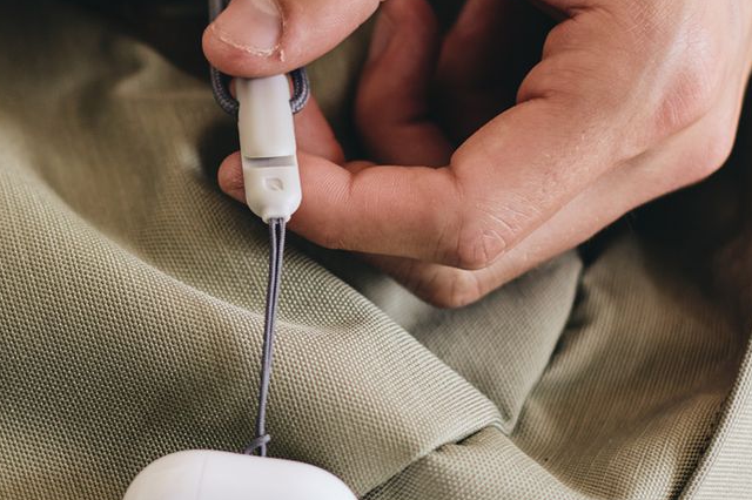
Tell me the distance from the viewpoint to the grey lanyard cord. Roughly is fine. Tell me briefly.
=> Looks like 37 cm.
how far the surface at [371, 103] from the grey lanyard cord at [227, 102]
Roughly is fine. Tell me briefly.
=> Around 4 cm.
Please verify whether the lens is less than 60 cm from the surface at [106, 385]. True or false?
=> true
Where along the depth axis is the white plastic clasp, counting from the camera? Roughly is fine. Tell me briefly.
=> Maybe 36 cm.
